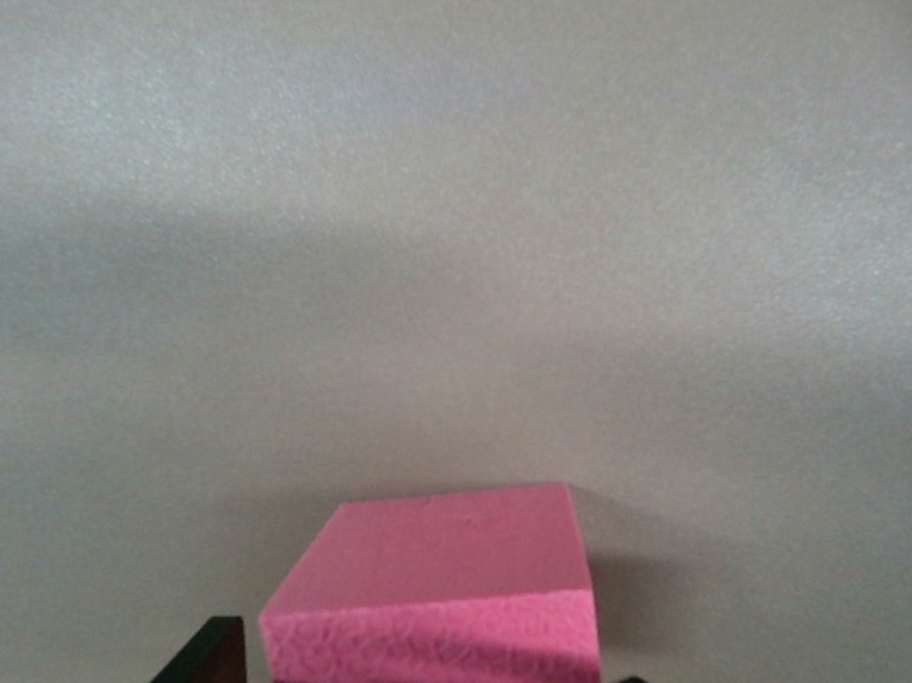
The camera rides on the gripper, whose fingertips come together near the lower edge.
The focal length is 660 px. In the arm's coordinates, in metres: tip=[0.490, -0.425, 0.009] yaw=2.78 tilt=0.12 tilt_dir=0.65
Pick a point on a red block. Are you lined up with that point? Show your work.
Red block: pixel (432, 656)
Going straight down, the gripper lands at: (439, 655)
Offset right in the picture ≈ 0.005 m
Offset up in the picture ≈ 0.029 m
Picture right, in the arm's axes = (cos(yaw), sin(yaw)) = (cos(2.78), sin(2.78)) = (-0.935, 0.354)
Picture up, in the arm's axes = (-sin(yaw), cos(yaw)) = (-0.354, -0.935)
Move = offset right × picture right + offset up × picture up = 0.005 × (-0.935, 0.354) + 0.029 × (-0.354, -0.935) = (-0.015, -0.025) m
Goal = tip + move = (0.490, -0.425) + (-0.015, -0.025) = (0.475, -0.450) m
Length of the move = √((-0.015)² + (-0.025)²) = 0.029 m
Lined up (within 0.02 m)? 0.029 ≥ 0.02, so no
